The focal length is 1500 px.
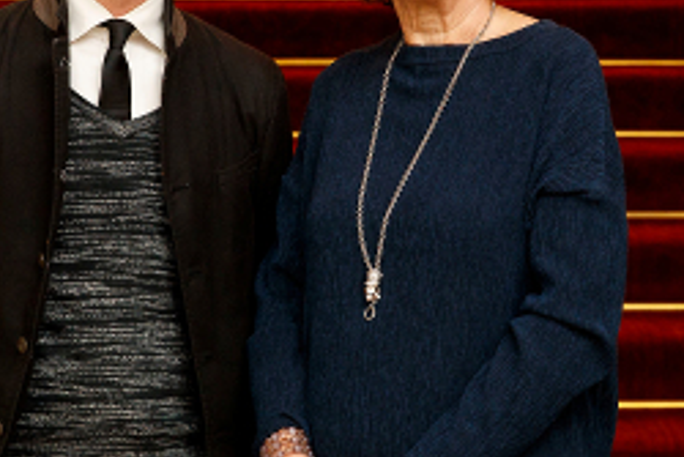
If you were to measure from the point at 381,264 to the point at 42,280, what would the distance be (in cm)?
38

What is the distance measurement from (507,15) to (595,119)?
0.23 meters

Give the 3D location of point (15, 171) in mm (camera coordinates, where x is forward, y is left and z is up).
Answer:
(1697, 370, 65)

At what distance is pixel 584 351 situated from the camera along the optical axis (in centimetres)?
155

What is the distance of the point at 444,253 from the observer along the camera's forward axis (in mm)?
1609

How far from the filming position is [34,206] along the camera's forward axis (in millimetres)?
1690

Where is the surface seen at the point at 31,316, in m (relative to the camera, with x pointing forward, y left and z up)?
(1.67, 0.34, -0.10)

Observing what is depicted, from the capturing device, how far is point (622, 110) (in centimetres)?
365

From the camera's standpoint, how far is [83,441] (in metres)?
1.70

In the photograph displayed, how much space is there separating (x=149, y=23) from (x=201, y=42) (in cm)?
8

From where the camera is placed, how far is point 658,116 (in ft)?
11.9

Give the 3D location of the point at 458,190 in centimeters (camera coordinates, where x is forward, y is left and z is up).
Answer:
(161, -13, 4)

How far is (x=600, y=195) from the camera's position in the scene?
5.13ft

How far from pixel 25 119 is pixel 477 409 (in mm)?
611

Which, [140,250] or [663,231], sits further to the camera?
[663,231]

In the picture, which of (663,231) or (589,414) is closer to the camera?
(589,414)

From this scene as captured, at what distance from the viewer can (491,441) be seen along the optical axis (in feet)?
5.06

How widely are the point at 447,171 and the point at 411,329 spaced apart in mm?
176

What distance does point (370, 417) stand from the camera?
5.35 feet

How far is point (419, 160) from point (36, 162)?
1.43ft
